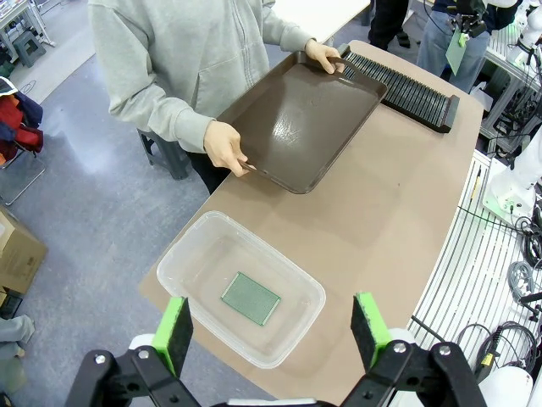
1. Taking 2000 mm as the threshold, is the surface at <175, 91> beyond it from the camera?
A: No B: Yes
A
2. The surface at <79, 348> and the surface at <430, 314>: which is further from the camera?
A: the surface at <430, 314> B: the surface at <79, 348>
B
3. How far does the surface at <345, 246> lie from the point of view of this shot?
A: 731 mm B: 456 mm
A
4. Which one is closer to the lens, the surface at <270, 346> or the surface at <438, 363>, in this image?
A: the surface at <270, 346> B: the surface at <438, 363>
B
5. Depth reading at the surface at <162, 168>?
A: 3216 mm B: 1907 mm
B
